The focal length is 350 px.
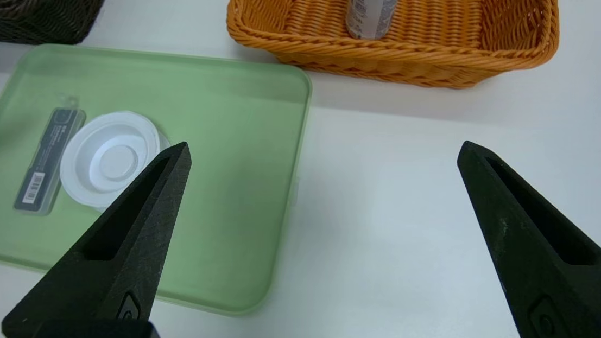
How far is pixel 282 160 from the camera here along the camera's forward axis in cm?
37.2

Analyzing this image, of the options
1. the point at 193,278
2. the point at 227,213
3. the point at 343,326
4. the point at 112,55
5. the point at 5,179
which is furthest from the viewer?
the point at 112,55

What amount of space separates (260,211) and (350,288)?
112 mm

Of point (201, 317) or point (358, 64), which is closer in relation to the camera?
point (201, 317)

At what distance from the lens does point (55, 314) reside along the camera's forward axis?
5.9cm

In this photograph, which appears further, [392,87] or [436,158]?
[392,87]

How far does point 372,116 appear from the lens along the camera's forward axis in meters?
0.383

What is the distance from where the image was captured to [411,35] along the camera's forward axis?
1.344 feet

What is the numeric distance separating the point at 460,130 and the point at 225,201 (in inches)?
9.99

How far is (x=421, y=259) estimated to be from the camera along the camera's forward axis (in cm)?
32.3

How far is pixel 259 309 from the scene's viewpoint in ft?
1.041

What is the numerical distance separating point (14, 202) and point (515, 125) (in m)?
0.543

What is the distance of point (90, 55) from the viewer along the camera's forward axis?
444 millimetres

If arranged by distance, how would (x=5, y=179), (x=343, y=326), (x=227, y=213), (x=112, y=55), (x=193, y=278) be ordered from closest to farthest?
1. (x=343, y=326)
2. (x=193, y=278)
3. (x=227, y=213)
4. (x=5, y=179)
5. (x=112, y=55)

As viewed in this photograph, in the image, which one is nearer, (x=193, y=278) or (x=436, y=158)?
(x=193, y=278)

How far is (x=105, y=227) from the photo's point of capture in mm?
80

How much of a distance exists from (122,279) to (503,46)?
1.293 ft

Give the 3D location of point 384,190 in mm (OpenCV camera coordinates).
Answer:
(83, 21, 351)

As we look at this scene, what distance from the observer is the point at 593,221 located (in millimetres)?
324

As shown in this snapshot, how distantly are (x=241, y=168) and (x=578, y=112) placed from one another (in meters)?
0.354

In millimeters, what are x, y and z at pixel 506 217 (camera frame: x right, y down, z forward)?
(52, 12, 89)

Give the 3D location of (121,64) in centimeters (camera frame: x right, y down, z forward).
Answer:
(-22.7, -13.3, 43.9)

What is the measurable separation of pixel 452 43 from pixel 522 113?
0.108m
